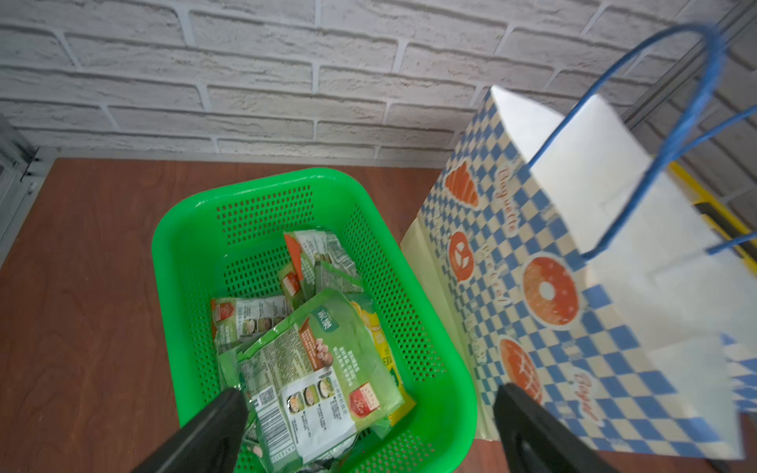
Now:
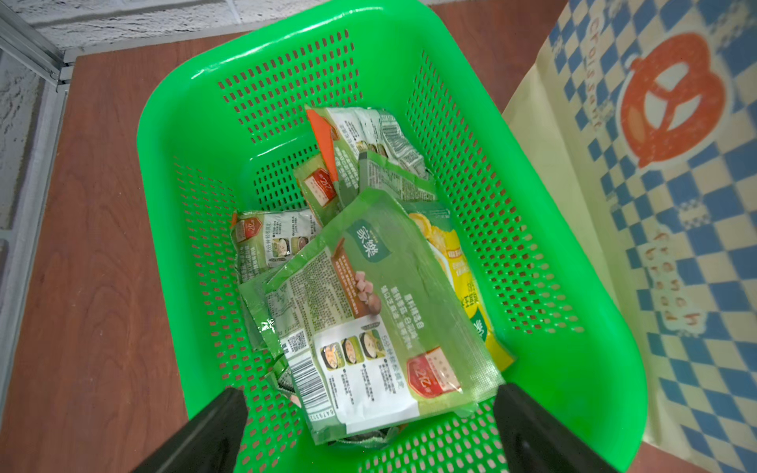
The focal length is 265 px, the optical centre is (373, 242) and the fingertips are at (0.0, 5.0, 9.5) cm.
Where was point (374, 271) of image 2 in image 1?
[328, 338]
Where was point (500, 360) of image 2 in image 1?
[407, 401]
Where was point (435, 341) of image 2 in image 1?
[365, 378]
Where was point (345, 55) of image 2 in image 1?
[306, 197]
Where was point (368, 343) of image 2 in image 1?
[323, 387]
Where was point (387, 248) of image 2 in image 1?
[337, 323]
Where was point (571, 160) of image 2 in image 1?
[437, 273]
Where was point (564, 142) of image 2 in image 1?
[433, 262]
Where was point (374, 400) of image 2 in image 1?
[326, 429]
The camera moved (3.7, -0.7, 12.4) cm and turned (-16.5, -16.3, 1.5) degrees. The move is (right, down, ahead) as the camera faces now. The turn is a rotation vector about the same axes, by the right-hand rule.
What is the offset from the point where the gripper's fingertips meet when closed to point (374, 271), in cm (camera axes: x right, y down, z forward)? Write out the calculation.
Match in image 1: (328, 338)
Lens distortion: small
With the camera's turn undone = (328, 338) rotated by (16.5, 16.3, -1.5) degrees = (406, 257)
Parallax in x = 406 - 374 = 32 px
Pixels from centre = 406 - 373 = 33 px
Depth = (focal length * move right - pixels from centre * move ahead) / parallax = (265 * 3.7 - 33 * 12.4) / 32 = (980.5 - 409.2) / 32 = 571.3 / 32 = 17.9 cm
Right of the camera ~ 0.1 cm
Down from the camera ~ 1.8 cm
Offset = (right, down, depth) - fingertips = (0.1, 1.8, 17.9) - (0.0, 5.0, 9.5) = (0.1, -3.2, 8.4) cm
If I closed now, would that point be between the fingertips? no
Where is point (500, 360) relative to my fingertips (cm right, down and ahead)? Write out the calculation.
Match in image 1: (407, 401)
Lens distortion: small, but non-square pixels can throw off triangulation
Depth by eye ~ 24.1 cm
Right of the camera ~ 11.6 cm
Down from the camera ~ 10.0 cm
Offset = (right, down, depth) - fingertips = (11.6, 10.0, 24.1) - (0.0, 5.0, 9.5) = (11.6, 5.0, 14.6) cm
If I closed now, would that point be between the fingertips? no
